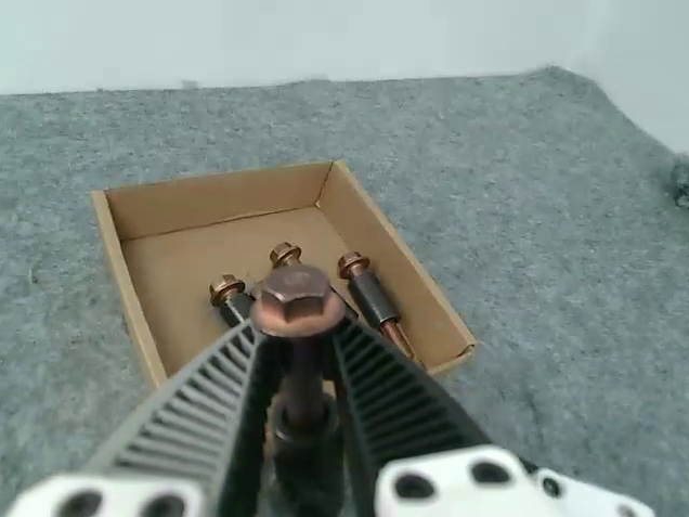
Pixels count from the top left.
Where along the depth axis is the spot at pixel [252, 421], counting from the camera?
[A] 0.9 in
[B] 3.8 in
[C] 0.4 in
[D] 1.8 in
[B] 3.8 in
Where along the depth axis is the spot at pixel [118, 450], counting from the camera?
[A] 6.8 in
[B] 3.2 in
[B] 3.2 in
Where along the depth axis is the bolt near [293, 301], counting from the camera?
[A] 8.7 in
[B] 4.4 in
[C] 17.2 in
[B] 4.4 in
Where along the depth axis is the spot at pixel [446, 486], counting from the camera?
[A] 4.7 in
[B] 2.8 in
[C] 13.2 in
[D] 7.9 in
[B] 2.8 in
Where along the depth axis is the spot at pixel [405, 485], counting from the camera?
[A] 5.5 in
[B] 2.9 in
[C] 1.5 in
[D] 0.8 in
[B] 2.9 in
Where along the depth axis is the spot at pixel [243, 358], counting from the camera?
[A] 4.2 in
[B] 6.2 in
[A] 4.2 in
